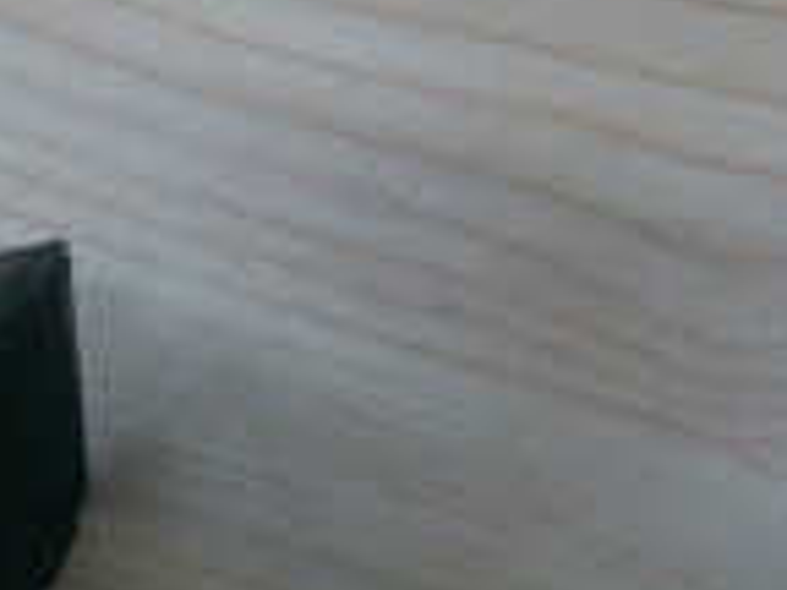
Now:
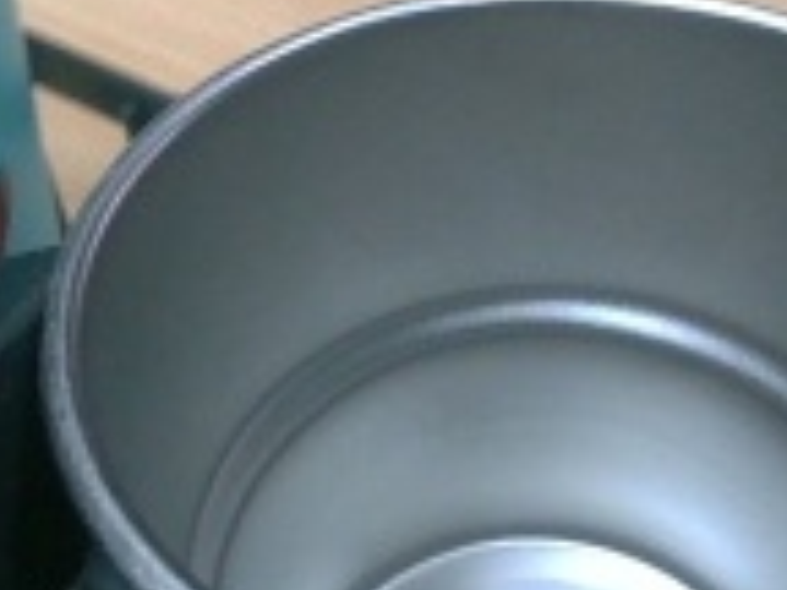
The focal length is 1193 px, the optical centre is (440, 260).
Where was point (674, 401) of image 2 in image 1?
out of view
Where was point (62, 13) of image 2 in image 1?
out of view
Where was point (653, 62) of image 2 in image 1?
out of view
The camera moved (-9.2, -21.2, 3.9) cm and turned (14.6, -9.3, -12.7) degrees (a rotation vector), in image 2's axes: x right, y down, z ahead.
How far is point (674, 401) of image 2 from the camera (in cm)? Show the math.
Match in image 1: out of view, so can't triangulate
Depth ≈ 13.4 cm
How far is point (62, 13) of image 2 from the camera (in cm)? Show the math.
Match in image 1: out of view, so can't triangulate
Depth ≈ 36.4 cm
